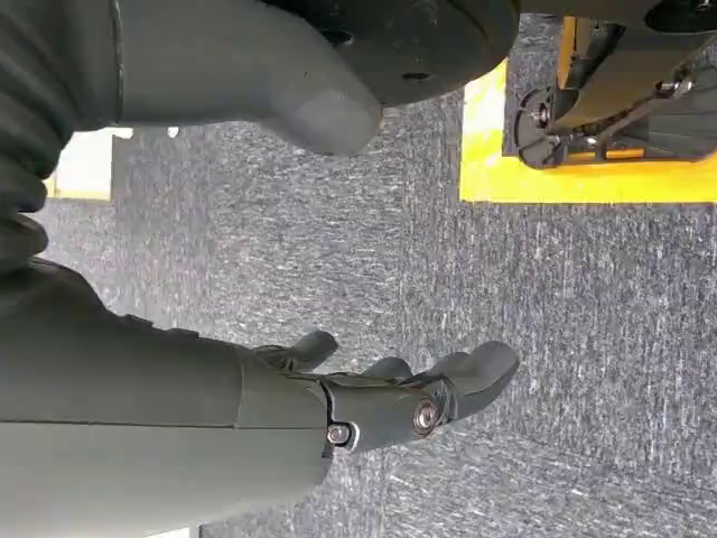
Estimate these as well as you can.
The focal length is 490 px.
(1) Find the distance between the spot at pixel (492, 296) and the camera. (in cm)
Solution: 62.2 cm
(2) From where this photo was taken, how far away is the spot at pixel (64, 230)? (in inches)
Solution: 61.3 in
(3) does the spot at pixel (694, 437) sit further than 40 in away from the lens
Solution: no
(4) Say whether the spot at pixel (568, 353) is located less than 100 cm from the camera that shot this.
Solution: yes
